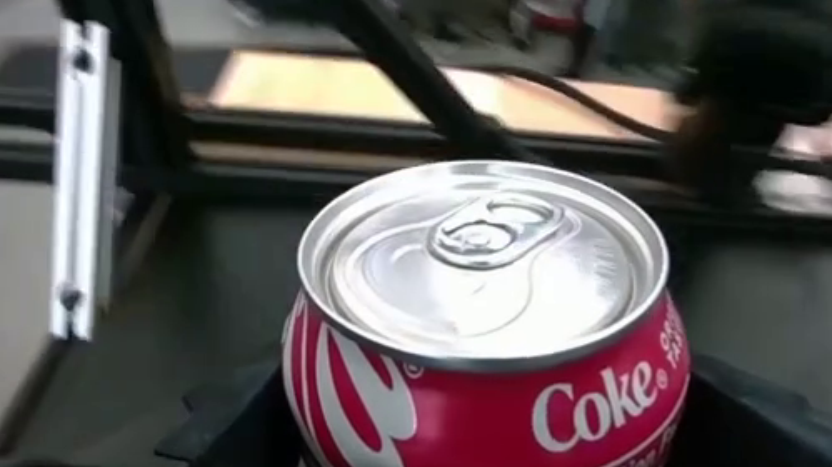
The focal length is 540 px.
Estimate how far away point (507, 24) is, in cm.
210.3
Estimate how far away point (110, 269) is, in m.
0.29
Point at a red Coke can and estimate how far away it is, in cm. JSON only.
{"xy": [482, 369], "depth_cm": 7.1}
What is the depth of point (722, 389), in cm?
7.9
